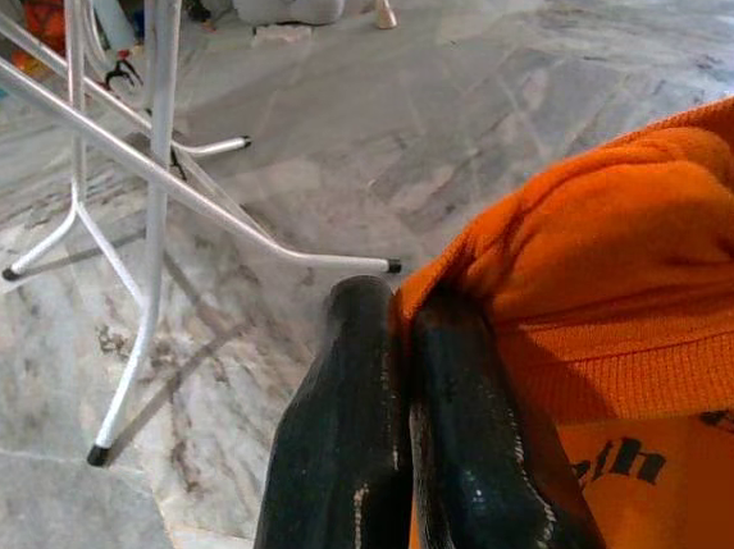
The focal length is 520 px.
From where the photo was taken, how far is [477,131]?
1.232 meters

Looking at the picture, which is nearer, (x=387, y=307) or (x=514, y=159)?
(x=387, y=307)

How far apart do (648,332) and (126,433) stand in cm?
88.3

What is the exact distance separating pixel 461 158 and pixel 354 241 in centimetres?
34.1

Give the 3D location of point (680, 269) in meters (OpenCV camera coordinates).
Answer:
(0.050, -0.001, 0.082)

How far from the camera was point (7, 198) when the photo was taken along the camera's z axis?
120.6 centimetres

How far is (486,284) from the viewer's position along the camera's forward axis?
3.33 inches

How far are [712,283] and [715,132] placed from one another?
0.096 ft

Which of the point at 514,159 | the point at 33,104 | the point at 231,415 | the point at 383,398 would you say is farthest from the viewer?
the point at 514,159

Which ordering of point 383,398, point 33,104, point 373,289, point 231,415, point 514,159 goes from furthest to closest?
point 514,159 > point 231,415 > point 33,104 > point 373,289 > point 383,398

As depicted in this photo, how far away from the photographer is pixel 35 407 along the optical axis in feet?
2.824

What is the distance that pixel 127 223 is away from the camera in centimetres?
112.0

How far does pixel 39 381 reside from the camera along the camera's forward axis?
35.03 inches

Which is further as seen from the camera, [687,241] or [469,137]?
[469,137]

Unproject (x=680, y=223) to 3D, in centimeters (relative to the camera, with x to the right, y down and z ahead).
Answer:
(4.6, -0.8, 7.7)

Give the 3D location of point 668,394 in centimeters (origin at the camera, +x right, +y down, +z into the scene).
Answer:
(4.8, 1.9, 8.2)

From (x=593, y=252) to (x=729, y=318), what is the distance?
0.025 metres

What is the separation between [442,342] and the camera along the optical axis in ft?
0.233

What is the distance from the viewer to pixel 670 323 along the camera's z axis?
84mm

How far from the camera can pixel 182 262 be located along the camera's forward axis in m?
1.036

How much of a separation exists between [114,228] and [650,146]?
3.900 feet

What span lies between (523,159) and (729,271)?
1144 millimetres

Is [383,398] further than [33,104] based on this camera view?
No
